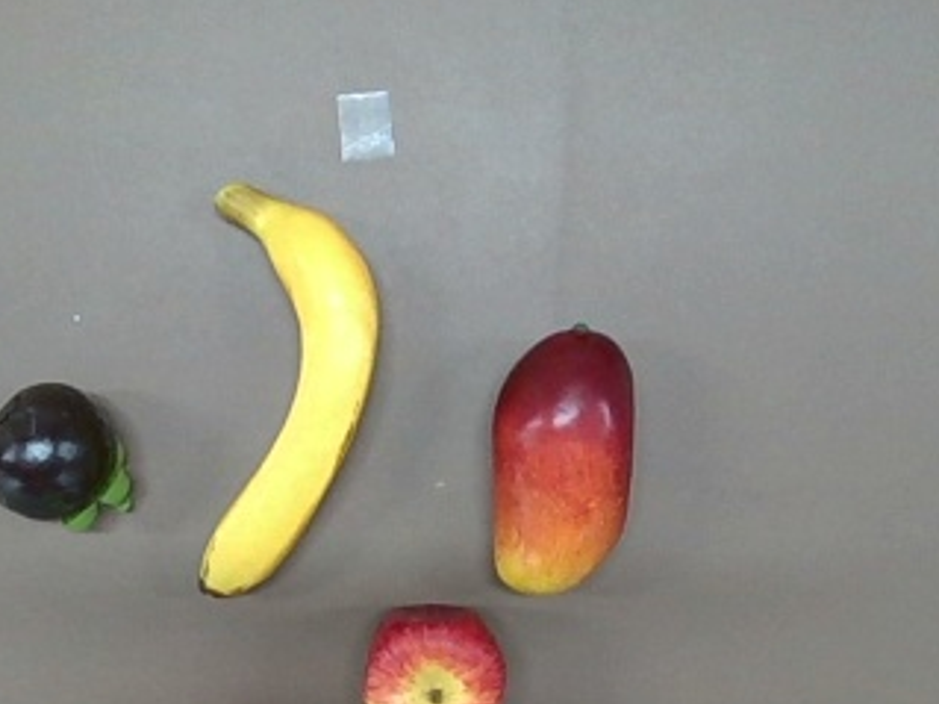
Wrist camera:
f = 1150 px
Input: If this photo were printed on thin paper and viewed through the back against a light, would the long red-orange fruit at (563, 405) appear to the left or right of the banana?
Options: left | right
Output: left
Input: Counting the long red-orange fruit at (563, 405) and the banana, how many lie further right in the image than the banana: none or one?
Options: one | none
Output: one
